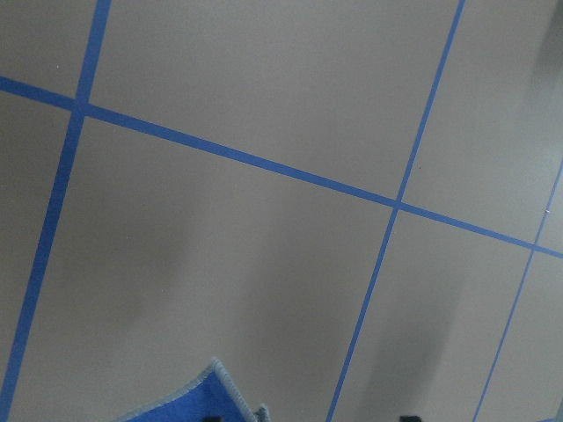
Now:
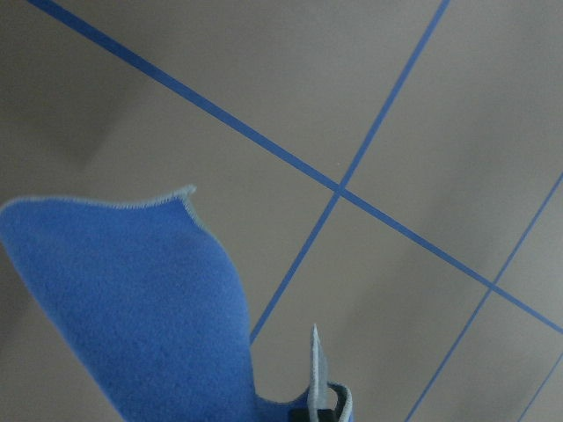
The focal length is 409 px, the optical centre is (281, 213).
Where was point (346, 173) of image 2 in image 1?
[76, 78]
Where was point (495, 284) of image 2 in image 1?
[400, 201]
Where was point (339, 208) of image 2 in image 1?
[89, 134]
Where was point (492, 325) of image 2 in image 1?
[415, 254]
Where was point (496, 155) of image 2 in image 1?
[333, 23]
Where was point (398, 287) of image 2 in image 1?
[247, 232]
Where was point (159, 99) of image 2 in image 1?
out of view
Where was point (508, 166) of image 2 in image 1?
[358, 38]
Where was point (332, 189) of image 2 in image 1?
[62, 106]
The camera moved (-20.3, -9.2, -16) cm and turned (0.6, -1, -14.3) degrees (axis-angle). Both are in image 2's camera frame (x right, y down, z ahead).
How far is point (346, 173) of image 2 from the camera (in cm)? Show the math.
Same point in image 1: (76, 78)
Lens distortion: small
Corrected for the turn = (76, 78) rotated by (-0.6, 1, 14.3) degrees = (124, 39)
Parallax in x = 124 - 346 = -222 px
Pixels from centre = 124 - 281 = -157 px
Depth = (focal length × move right - pixels from centre × move ahead) / parallax = (409 × (-20.3) - (-157) × (-16)) / (-222) = (-8302.7 - 2512) / (-222) = -10814.7 / (-222) = 48.7 cm
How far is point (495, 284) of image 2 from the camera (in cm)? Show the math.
Same point in image 1: (400, 201)
Lens distortion: small
Corrected for the turn = (400, 201) rotated by (-0.6, 1, 14.3) degrees = (406, 236)
Parallax in x = 406 - 495 = -89 px
Pixels from centre = 406 - 281 = 125 px
Depth = (focal length × move right - pixels from centre × move ahead) / parallax = (409 × (-20.3) - 125 × (-16)) / (-89) = (-8302.7 - (-2000)) / (-89) = -6302.7 / (-89) = 70.8 cm
